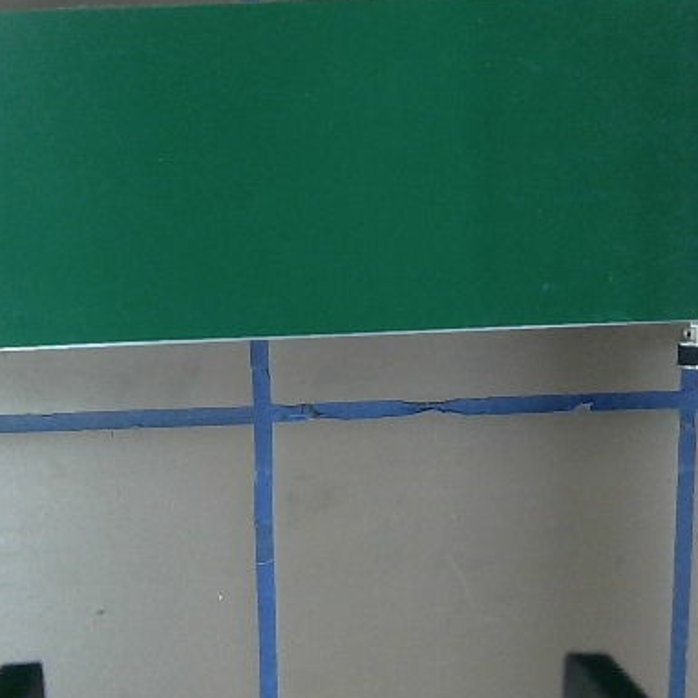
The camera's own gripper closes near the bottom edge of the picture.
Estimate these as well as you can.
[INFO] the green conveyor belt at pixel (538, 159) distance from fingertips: 30.2 centimetres
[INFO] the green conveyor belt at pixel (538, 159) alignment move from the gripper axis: right by 12.5 centimetres, up by 12.7 centimetres
